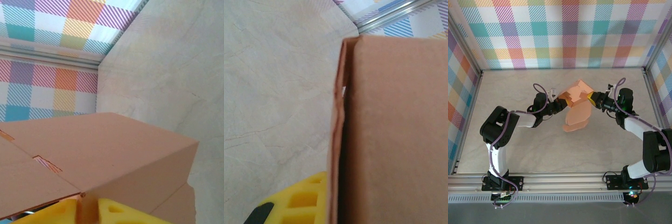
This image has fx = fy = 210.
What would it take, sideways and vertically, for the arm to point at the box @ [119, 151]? 0.021 m to the right and 0.001 m up should do it.
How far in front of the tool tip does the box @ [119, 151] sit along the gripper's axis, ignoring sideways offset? 0.047 m or so.
